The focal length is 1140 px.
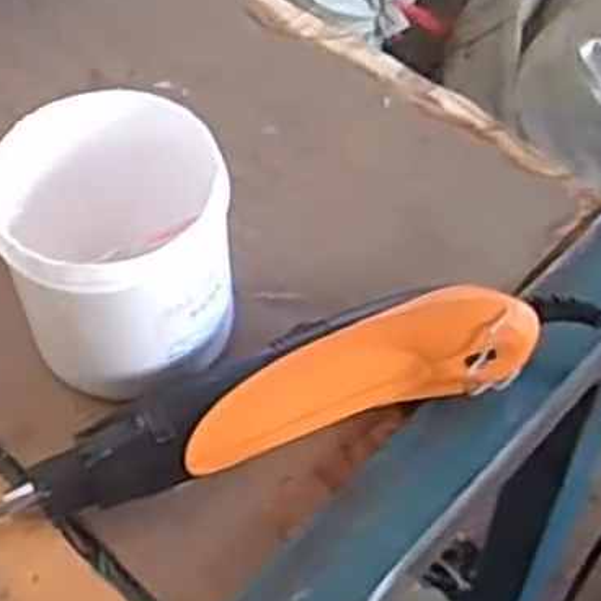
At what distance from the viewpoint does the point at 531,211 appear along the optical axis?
0.58m

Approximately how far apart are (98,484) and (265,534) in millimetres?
73

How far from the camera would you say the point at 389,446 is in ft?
1.63

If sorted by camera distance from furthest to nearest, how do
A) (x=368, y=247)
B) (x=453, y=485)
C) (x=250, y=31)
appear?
(x=250, y=31) → (x=368, y=247) → (x=453, y=485)

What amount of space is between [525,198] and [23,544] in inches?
11.75

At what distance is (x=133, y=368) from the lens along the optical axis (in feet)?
1.60

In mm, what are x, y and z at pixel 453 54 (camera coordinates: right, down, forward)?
(210, -338, 1554)

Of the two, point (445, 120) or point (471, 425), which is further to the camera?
point (445, 120)

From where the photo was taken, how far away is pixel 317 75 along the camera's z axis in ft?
2.09

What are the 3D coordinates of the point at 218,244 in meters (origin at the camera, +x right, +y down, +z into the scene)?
(-0.034, -0.024, 0.474)

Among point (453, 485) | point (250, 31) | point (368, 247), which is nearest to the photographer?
point (453, 485)

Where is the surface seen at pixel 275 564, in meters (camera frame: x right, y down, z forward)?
(-0.010, 0.107, 0.469)

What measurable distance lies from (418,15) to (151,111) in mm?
1084

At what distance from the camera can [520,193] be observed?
587 millimetres

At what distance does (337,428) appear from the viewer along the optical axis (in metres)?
0.51

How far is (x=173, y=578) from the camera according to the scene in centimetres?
47.3

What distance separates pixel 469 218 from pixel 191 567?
22.6cm

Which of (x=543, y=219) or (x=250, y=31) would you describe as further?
(x=250, y=31)

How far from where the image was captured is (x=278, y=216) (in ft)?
1.92

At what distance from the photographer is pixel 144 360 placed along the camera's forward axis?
0.48 metres

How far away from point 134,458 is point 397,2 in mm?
1106

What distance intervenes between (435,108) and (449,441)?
0.21m

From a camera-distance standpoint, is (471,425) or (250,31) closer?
(471,425)
